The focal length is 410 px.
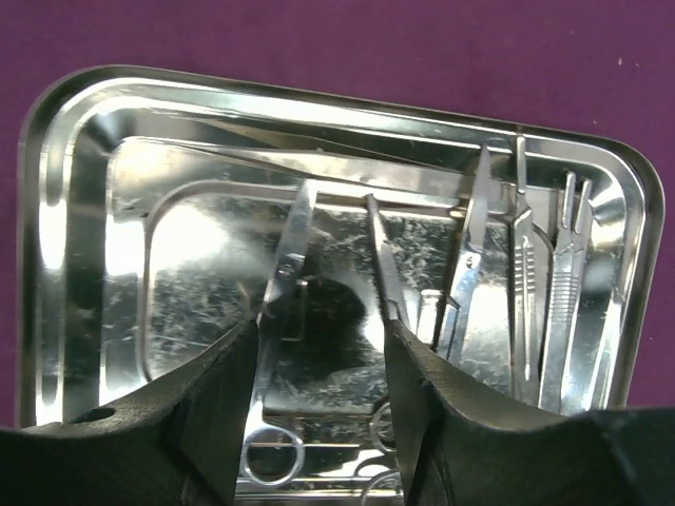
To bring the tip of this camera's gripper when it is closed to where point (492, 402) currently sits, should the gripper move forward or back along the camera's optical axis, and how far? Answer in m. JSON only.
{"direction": "back", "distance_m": 0.072}

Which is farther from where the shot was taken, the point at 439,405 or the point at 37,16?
the point at 37,16

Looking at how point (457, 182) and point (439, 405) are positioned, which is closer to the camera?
point (439, 405)

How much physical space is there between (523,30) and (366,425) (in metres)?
0.175

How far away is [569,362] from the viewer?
18.2 cm

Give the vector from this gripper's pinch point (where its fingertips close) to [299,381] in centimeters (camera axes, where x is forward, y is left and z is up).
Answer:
(2.0, 1.0, -2.7)

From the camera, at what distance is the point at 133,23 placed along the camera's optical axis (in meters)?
0.143

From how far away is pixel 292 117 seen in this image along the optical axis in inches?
5.97

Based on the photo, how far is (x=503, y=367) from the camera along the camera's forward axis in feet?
0.588

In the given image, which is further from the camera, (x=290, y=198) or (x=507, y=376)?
(x=507, y=376)

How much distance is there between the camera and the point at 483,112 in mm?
165

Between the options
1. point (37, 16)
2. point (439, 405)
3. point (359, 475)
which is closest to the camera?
point (439, 405)

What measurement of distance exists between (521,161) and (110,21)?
0.161 metres

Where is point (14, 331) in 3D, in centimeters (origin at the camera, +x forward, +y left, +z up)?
(15.1, 12.3, -2.8)

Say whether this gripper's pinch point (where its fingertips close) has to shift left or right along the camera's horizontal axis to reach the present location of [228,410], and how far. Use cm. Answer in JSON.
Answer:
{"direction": "left", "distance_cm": 2.1}

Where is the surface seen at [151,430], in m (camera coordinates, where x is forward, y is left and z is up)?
(0.061, 0.029, -0.026)

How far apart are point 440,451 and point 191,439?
4.5 cm

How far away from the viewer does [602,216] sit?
173 mm

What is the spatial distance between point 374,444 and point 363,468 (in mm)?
12

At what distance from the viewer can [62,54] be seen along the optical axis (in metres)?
0.141

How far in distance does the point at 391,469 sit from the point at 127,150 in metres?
0.168

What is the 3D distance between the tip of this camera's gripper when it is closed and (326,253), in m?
0.029

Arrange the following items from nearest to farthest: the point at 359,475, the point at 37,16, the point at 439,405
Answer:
the point at 439,405
the point at 37,16
the point at 359,475

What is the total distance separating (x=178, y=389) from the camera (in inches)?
3.36

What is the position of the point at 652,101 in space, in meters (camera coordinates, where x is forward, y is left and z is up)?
(0.175, -0.132, 0.067)

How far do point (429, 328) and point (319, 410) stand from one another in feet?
0.189

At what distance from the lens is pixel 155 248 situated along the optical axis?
154mm
